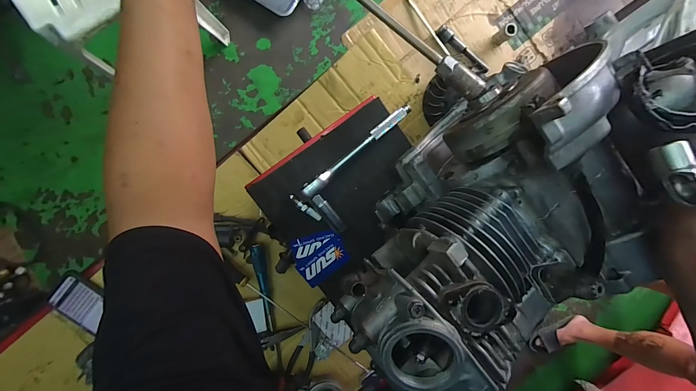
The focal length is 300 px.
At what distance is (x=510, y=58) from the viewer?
57.8 centimetres

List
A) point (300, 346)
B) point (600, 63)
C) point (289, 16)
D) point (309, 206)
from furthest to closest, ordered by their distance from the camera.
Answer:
point (289, 16)
point (300, 346)
point (309, 206)
point (600, 63)

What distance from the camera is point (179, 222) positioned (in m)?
0.261

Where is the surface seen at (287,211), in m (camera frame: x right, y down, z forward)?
(-0.085, 0.022, 0.423)

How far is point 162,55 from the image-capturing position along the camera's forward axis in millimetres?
262

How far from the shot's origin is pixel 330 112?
572 millimetres

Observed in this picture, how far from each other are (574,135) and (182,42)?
32.4 cm

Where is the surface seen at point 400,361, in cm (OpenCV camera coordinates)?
(4.1, 13.1, 23.6)

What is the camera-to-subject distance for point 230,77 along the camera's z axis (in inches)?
48.46

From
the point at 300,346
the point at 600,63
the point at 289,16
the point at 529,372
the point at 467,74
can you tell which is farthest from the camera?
the point at 529,372

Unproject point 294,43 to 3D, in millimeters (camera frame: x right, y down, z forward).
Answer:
(-216, -619, 1221)

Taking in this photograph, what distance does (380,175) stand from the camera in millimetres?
435

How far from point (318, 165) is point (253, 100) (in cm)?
96.3

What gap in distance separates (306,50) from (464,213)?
117.9 centimetres

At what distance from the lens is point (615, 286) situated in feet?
0.862

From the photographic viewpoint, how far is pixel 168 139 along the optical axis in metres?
0.254

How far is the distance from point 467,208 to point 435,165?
12.3 centimetres

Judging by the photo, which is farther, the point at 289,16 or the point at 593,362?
the point at 593,362

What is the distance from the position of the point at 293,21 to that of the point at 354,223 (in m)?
1.101

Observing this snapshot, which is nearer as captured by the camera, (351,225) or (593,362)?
(351,225)

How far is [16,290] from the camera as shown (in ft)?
4.257

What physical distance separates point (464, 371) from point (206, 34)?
134.6cm
